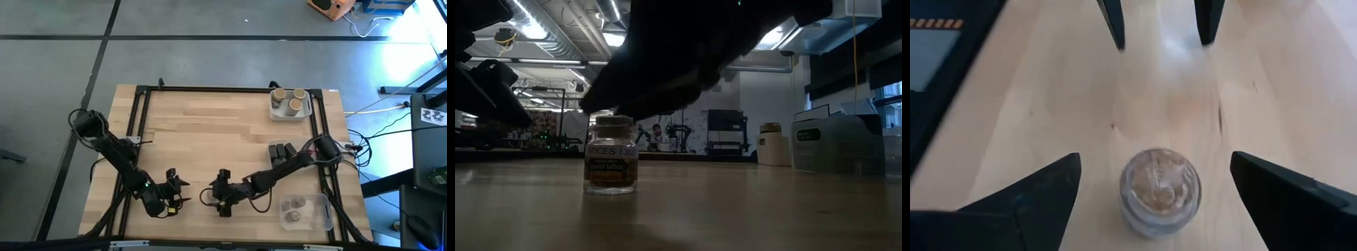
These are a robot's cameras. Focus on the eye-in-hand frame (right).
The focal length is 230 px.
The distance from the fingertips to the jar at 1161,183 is 0.4 in.
